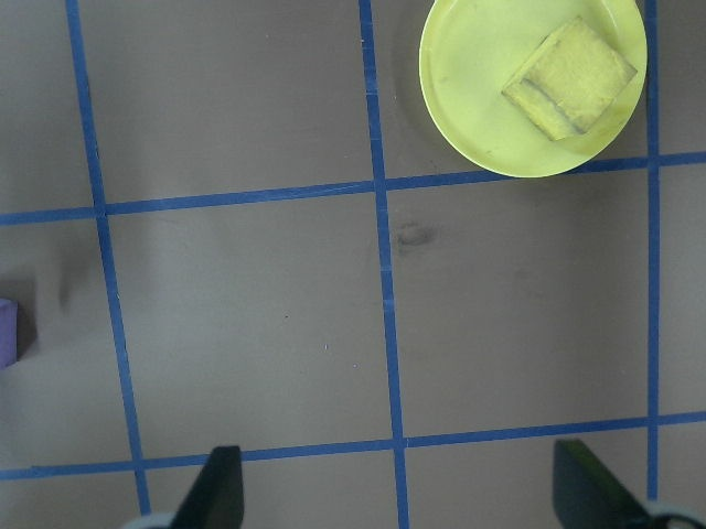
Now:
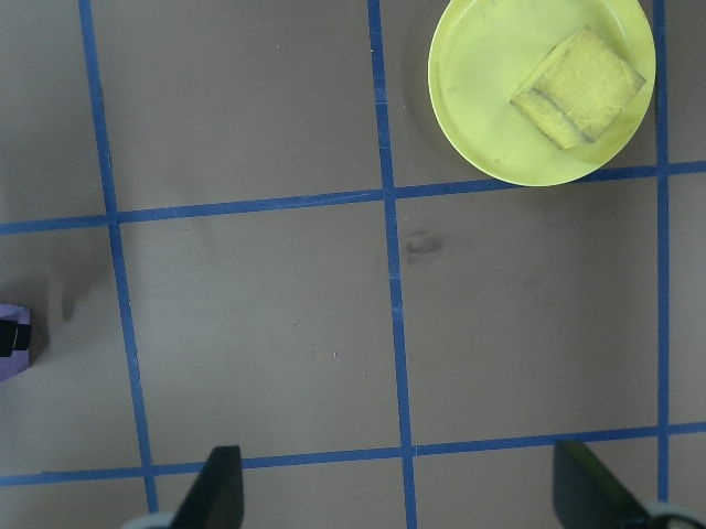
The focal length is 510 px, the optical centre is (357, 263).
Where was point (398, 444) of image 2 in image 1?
[390, 436]
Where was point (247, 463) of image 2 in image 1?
[242, 457]
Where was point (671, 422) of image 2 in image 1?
[661, 413]
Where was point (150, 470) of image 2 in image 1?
[140, 463]
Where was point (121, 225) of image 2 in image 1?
[109, 217]
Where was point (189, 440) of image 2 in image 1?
[179, 433]
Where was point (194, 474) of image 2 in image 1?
[188, 469]
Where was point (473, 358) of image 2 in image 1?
[465, 350]
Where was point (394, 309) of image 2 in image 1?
[385, 301]
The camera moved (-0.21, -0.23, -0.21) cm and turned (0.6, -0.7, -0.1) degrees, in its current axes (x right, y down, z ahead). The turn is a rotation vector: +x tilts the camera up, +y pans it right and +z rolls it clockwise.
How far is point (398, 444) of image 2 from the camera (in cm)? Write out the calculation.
Same point in image 1: (390, 436)
Lens distortion: small
With the camera's turn undone = (390, 436) rotated by (-0.6, 0.7, 0.1) degrees = (396, 442)
Shift in x = 396 - 398 = -2 px, too small to triangulate
Depth ≈ 47.1 cm
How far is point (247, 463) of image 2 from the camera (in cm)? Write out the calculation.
Same point in image 1: (242, 457)
Lens distortion: small
With the camera's turn undone = (242, 457) rotated by (-0.6, 0.7, 0.1) degrees = (248, 462)
Shift in x = 248 - 247 = 1 px, too small to triangulate
Depth ≈ 47.4 cm
